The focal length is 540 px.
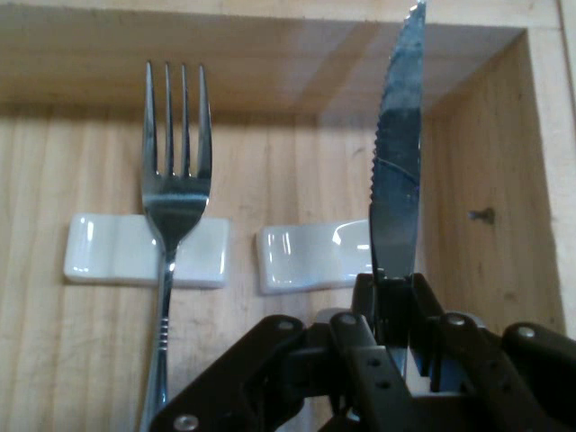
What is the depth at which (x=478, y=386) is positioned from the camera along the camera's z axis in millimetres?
105

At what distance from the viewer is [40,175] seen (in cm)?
27.8

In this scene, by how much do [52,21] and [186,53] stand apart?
0.055 m

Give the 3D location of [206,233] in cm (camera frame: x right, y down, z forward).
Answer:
(-3.9, 0.9, 26.1)

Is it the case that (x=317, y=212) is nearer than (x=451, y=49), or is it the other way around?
(x=451, y=49)

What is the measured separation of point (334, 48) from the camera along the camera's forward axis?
24.0 centimetres

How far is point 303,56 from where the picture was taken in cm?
24.6

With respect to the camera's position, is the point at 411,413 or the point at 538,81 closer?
the point at 411,413

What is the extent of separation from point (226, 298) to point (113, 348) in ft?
0.186

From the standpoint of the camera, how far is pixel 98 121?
28.7cm

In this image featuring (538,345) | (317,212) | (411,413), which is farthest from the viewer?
(317,212)

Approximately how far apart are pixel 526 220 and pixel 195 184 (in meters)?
0.145

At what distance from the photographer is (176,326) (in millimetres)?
263

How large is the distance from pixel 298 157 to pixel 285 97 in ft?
0.107

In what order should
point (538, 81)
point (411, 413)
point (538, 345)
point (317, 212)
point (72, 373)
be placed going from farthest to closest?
1. point (317, 212)
2. point (72, 373)
3. point (538, 81)
4. point (538, 345)
5. point (411, 413)

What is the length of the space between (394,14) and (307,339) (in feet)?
0.482

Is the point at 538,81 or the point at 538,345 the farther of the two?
the point at 538,81

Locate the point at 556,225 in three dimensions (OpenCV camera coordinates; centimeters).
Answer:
(9.8, 0.4, 20.1)

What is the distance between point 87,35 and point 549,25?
0.626 ft

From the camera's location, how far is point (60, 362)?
0.834ft

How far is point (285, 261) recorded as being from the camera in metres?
0.263

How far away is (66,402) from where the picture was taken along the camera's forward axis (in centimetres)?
25.0

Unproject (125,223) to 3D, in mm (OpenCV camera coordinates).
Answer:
(-77, 4, 258)
